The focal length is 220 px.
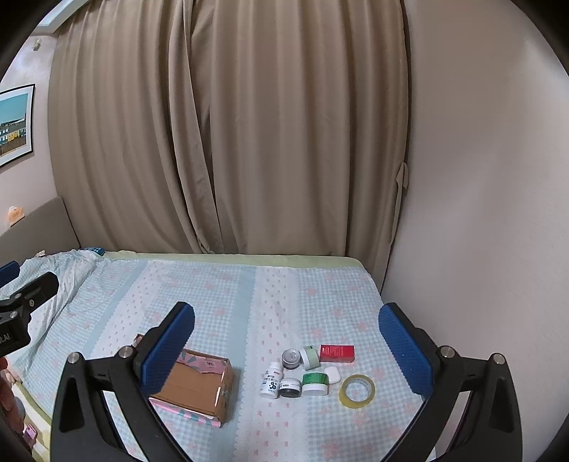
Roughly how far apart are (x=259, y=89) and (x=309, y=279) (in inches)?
30.83

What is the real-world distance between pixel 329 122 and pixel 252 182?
1.299 ft

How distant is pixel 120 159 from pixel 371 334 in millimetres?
1286

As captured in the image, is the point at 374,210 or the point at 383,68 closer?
the point at 383,68

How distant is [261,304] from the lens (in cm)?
78.3

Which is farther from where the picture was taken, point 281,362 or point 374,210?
point 374,210

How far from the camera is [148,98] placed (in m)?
0.63

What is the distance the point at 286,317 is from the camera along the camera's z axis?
0.74m

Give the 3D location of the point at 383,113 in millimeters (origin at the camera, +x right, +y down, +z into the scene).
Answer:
(423, -538, 754)

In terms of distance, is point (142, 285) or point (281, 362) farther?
point (142, 285)

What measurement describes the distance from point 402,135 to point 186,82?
915 mm

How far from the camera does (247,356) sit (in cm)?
59.5

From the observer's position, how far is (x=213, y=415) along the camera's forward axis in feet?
1.18

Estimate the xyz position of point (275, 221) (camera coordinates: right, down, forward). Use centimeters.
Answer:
(-4.5, -8.2, 97.5)

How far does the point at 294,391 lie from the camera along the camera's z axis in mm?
466

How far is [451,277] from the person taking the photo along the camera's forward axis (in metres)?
0.58

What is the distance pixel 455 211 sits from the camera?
570 millimetres

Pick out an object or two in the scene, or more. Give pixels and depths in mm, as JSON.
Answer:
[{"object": "tape roll", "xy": [356, 390], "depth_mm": 482}, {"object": "red box", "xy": [336, 353], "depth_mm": 563}]
